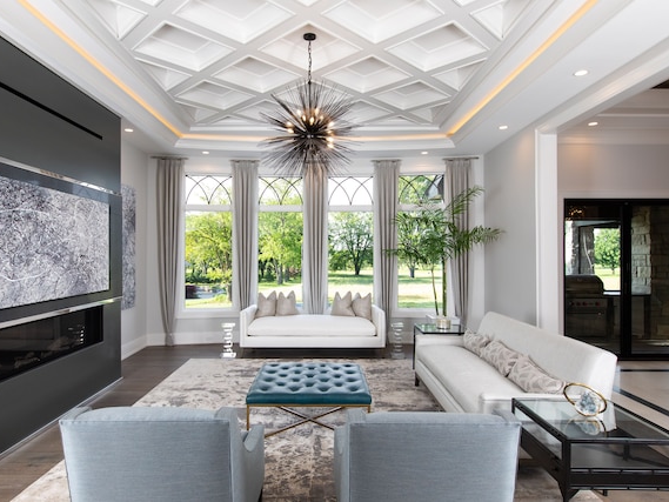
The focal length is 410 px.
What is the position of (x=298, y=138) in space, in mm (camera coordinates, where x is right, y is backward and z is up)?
(-352, -3891, 1082)

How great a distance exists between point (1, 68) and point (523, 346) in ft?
15.3

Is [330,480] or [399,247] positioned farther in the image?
[399,247]

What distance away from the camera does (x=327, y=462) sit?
2.77 metres

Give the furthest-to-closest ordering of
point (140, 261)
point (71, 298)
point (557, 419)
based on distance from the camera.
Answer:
point (140, 261)
point (71, 298)
point (557, 419)

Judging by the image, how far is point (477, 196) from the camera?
6.57m

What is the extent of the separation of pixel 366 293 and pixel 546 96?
13.2 feet

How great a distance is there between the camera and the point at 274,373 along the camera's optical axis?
3519 millimetres

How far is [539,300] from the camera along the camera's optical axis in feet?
15.6

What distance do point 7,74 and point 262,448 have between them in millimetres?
3216

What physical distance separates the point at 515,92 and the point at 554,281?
2161mm

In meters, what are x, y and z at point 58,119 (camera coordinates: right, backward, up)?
(-2.43, -3.51, 1.16)

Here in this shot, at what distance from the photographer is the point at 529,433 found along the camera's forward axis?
2469mm

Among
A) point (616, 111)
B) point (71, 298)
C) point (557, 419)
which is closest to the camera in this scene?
point (557, 419)

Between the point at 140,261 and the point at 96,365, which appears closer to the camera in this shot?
the point at 96,365

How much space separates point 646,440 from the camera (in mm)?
2145

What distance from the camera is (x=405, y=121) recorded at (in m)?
5.87

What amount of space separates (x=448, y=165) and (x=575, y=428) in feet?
16.3

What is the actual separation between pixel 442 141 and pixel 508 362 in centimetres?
372

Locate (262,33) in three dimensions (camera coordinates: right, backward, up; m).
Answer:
(-0.62, -3.51, 1.89)

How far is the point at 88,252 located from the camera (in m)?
3.92

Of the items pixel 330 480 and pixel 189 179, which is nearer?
pixel 330 480

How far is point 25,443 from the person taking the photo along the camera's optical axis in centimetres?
306
